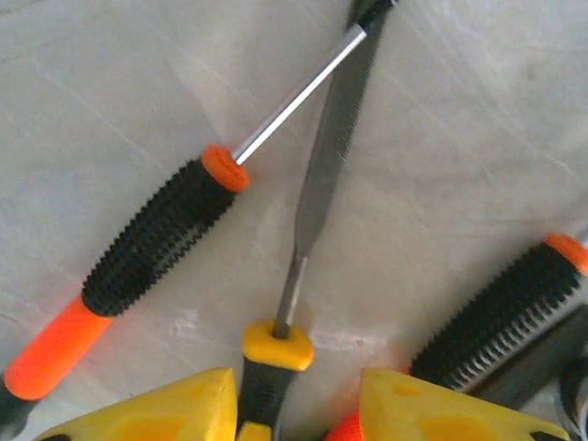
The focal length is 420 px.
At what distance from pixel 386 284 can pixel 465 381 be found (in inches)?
1.14

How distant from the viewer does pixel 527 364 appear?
103mm

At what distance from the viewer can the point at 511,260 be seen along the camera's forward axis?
3.82 inches

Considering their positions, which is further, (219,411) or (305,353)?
(305,353)

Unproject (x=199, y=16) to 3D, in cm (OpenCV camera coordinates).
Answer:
(-1.9, -4.0, 8.4)

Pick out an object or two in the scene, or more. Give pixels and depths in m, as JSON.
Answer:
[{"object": "yellow-and-black file handle", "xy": [271, 365], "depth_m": 0.096}]

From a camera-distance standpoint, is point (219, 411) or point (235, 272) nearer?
point (219, 411)

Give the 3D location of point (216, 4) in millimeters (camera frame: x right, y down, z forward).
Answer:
(-15, -42, 83)

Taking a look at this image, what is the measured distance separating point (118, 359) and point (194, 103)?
0.070 m

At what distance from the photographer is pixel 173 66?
87 mm

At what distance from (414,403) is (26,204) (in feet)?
0.309

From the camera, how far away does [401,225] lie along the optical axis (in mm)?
96

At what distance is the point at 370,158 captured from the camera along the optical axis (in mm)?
91

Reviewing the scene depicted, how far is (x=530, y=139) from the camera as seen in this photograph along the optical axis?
8.8 centimetres

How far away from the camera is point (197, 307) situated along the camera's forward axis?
0.104m

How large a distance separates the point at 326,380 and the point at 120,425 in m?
0.057

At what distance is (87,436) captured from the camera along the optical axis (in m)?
0.062
